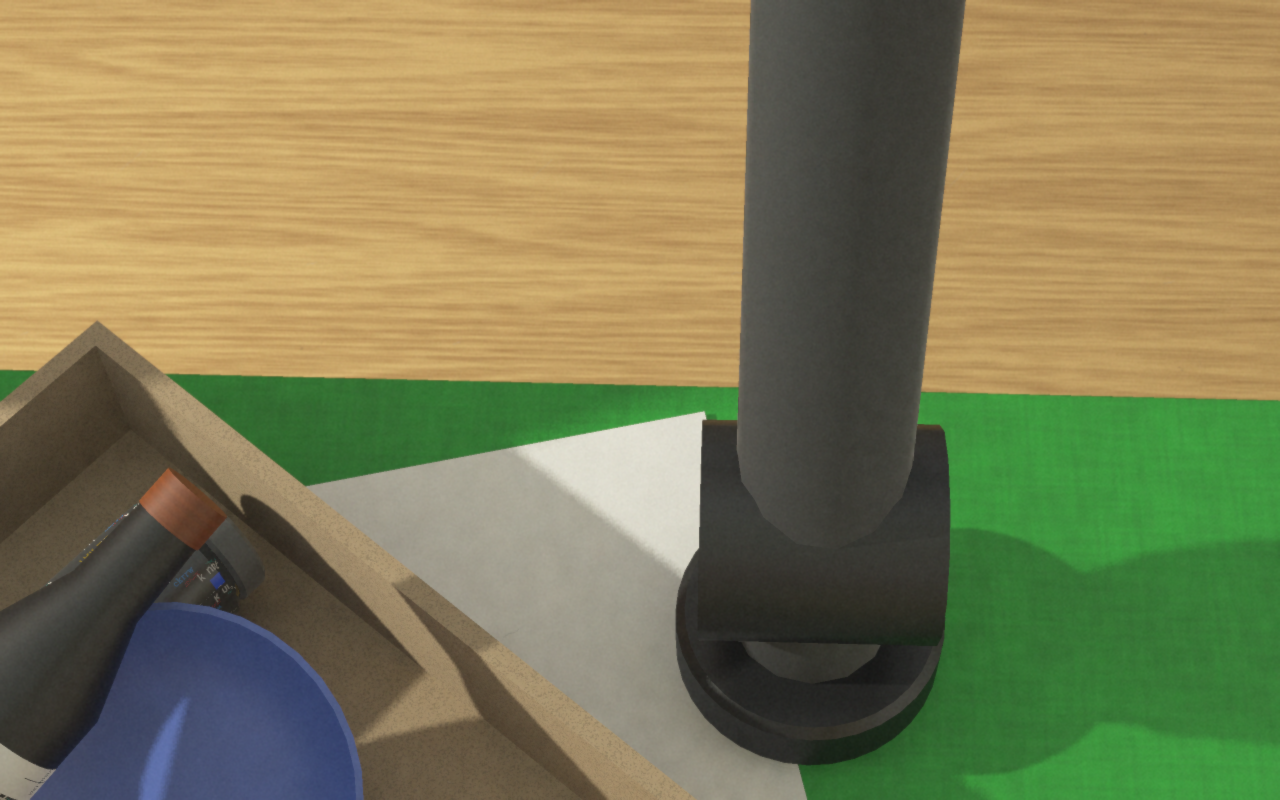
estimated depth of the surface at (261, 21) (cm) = 198
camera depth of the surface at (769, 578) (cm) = 84
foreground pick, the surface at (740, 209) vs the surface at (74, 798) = surface at (74, 798)
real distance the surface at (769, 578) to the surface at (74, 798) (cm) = 31
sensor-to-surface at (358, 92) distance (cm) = 194
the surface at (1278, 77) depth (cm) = 193
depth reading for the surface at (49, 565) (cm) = 99
